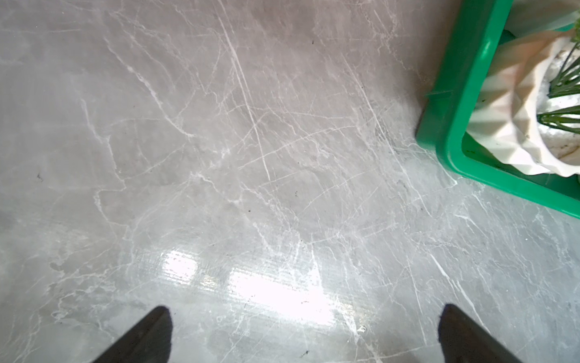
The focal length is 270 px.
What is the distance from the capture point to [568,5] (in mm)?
162

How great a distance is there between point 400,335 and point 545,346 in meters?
0.172

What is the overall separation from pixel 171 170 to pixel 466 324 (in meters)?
0.200

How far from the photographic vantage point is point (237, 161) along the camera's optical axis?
0.712ft

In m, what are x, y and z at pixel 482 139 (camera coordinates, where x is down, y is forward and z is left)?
(-0.028, 0.182, -0.135)

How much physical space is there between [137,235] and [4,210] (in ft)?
0.288

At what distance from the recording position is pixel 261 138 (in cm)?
21.6

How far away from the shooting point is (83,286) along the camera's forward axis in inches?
8.77

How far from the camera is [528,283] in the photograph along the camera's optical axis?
0.267m

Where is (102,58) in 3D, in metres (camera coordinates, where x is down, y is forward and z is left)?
(-0.080, 0.195, 0.130)

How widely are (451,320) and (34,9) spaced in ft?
0.935

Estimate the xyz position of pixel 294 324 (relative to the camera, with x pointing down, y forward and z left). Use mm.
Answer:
(117, 247, -4)

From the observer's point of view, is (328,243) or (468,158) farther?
(328,243)

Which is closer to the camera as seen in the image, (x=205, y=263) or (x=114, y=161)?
(x=114, y=161)

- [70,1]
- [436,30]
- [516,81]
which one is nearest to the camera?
[516,81]

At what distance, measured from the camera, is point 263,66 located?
0.676ft

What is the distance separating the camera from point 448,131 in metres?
0.166

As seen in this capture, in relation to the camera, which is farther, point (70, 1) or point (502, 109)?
point (70, 1)

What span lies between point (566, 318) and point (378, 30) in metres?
0.345

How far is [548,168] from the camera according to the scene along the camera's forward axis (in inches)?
6.24

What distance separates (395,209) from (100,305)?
0.815 feet

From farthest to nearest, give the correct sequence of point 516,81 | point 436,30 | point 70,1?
1. point 436,30
2. point 70,1
3. point 516,81

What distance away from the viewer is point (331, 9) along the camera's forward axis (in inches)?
8.00
